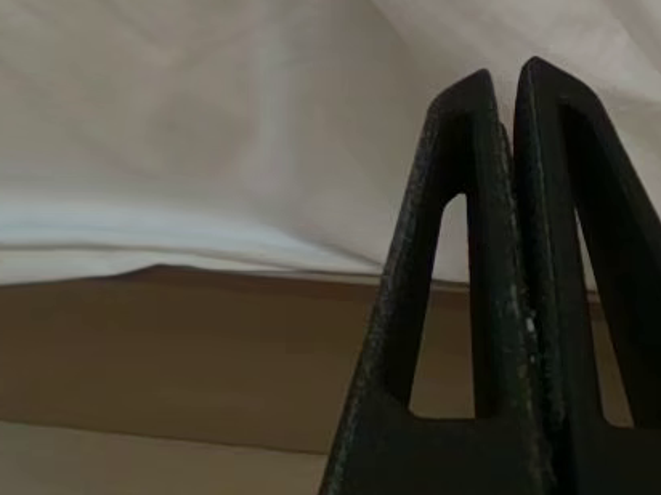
**How much more distant from the viewpoint is the point at 162,490 than the point at 409,87?**
~14.2 inches.

**Now determine: the point at 31,305 or the point at 169,24, which is farther from the camera?**
The point at 31,305.

**Next: the point at 392,69 or the point at 10,308, which is closer to the camera?**
The point at 392,69.

